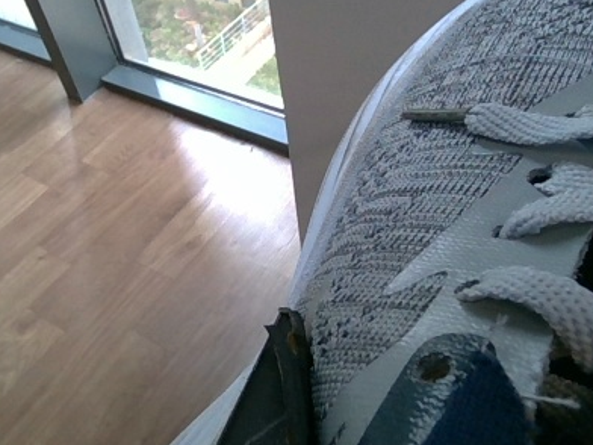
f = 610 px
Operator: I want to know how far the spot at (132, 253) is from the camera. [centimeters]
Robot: 123.5 cm
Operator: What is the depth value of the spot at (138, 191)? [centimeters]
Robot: 136.6 cm
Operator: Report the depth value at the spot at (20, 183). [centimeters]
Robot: 141.4 cm
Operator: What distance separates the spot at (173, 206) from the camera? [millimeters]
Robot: 1321 mm
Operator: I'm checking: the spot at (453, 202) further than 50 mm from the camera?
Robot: Yep
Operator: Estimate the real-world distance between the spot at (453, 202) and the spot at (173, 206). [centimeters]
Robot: 126.0 cm
